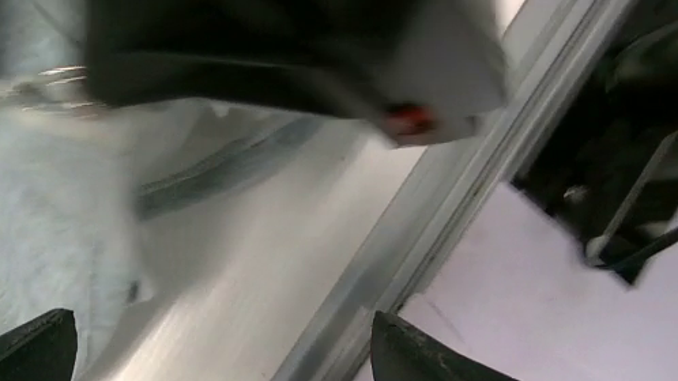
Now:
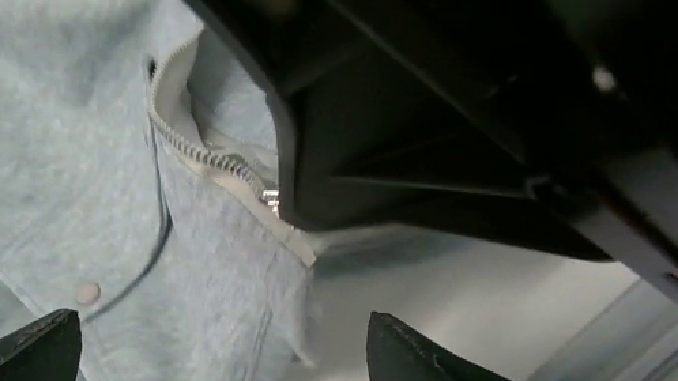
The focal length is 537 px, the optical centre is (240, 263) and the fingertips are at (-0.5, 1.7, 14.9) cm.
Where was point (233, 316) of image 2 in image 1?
[57, 264]
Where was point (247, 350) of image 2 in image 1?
[80, 297]
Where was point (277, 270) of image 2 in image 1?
[98, 198]
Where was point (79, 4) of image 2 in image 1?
out of view
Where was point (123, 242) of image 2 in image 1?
out of view
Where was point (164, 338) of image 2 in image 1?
out of view
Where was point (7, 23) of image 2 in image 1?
out of view
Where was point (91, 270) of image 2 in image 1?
out of view
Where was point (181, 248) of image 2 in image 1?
out of view
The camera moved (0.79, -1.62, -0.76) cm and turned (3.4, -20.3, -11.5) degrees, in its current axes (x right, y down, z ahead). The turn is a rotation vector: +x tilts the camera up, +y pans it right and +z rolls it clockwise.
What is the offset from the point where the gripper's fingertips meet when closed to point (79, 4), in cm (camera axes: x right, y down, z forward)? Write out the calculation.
In image 1: out of view, so can't triangulate
Depth by eye ≈ 29.5 cm
Right of the camera ≈ -8.9 cm
Down from the camera ≈ -14.4 cm
Offset = (right, down, depth) - fingertips = (-8.9, -14.4, 29.5) - (-0.5, 1.7, 14.9) = (-8.4, -16.1, 14.6) cm
If I closed now, would that point be between the fingertips? no
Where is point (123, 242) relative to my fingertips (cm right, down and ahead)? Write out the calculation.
In image 1: out of view, so can't triangulate
Depth by eye ≈ 32.0 cm
Right of the camera = (x - centre x) × depth / focal length = (123 - 240) × 32.0 / 537 = -7.0 cm
Down from the camera = (y - centre y) × depth / focal length = (242 - 263) × 32.0 / 537 = -1.3 cm
Offset = (right, down, depth) - fingertips = (-7.0, -1.3, 32.0) - (-0.5, 1.7, 14.9) = (-6.5, -3.0, 17.1) cm
If I closed now, would that point be between the fingertips? no
